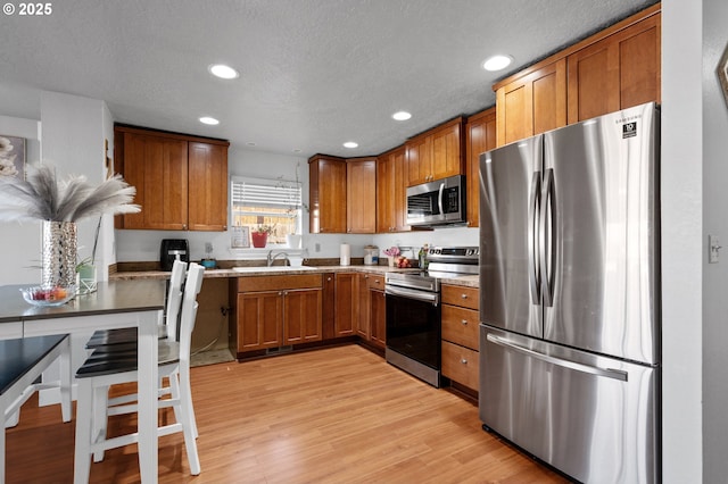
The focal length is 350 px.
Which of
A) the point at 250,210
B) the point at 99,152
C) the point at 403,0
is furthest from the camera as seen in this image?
the point at 250,210

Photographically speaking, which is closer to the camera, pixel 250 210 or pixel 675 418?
pixel 675 418

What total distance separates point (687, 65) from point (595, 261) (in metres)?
0.85

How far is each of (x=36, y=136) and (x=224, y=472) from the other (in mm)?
3569

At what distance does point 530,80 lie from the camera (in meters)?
2.27

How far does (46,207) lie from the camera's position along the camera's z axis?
162cm

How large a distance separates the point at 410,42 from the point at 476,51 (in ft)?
1.39

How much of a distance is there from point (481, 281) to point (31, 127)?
13.9ft

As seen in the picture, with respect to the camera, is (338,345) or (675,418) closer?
(675,418)

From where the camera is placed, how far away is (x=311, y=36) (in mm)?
1972

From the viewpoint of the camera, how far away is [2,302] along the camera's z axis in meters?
1.52

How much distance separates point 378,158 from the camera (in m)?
4.51

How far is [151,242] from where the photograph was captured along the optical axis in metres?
3.75

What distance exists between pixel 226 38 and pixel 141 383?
1827 mm

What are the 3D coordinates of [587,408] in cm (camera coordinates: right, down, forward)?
(106, 79, 165)

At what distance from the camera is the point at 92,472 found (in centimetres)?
180

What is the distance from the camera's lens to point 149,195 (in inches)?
137

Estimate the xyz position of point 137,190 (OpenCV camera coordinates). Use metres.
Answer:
(-2.21, -0.50, 3.40)

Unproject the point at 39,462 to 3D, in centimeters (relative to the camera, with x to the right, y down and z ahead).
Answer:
(-176, 120, 189)

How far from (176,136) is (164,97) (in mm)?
906

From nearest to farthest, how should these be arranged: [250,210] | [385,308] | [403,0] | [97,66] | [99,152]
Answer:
[403,0] → [97,66] → [99,152] → [385,308] → [250,210]

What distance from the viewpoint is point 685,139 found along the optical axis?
4.50ft
